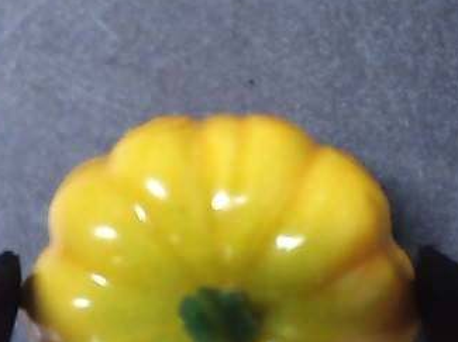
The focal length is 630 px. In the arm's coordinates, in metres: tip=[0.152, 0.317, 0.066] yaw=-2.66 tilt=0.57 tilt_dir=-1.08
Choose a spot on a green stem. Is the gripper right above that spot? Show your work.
Green stem: pixel (221, 327)
Where the gripper would land: (223, 271)
Offset right in the picture ≈ -0.001 m
Offset up in the picture ≈ -0.008 m
Picture right, in the arm's axes = (cos(yaw), sin(yaw)) = (cos(-2.66), sin(-2.66)) = (-0.886, -0.463)
Picture up, in the arm's axes = (-sin(yaw), cos(yaw)) = (0.463, -0.886)
Move = offset right × picture right + offset up × picture up = -0.001 × (-0.886, -0.463) + (-0.008) × (0.463, -0.886) = (-0.003, 0.008) m
Goal = tip + move = (0.152, 0.317) + (-0.003, 0.008) = (0.149, 0.325) m
Distance to move = √((-0.003)² + 0.008²) = 0.009 m
Lined up (within 0.02 m)? 0.009 < 0.02, so yes
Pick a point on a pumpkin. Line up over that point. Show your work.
Pumpkin: pixel (221, 204)
Where the gripper would land: (223, 271)
Offset right in the picture ≈ -0.001 m
Offset up in the picture ≈ 0.011 m
Picture right, in the arm's axes = (cos(yaw), sin(yaw)) = (cos(-2.66), sin(-2.66)) = (-0.886, -0.463)
Picture up, in the arm's axes = (-sin(yaw), cos(yaw)) = (0.463, -0.886)
Move = offset right × picture right + offset up × picture up = -0.001 × (-0.886, -0.463) + 0.011 × (0.463, -0.886) = (0.006, -0.009) m
Goal = tip + move = (0.152, 0.317) + (0.006, -0.009) = (0.158, 0.308) m
Distance to move = √(0.006² + (-0.009)²) = 0.011 m
Lined up already (within 0.02 m)? 0.011 < 0.02, so yes
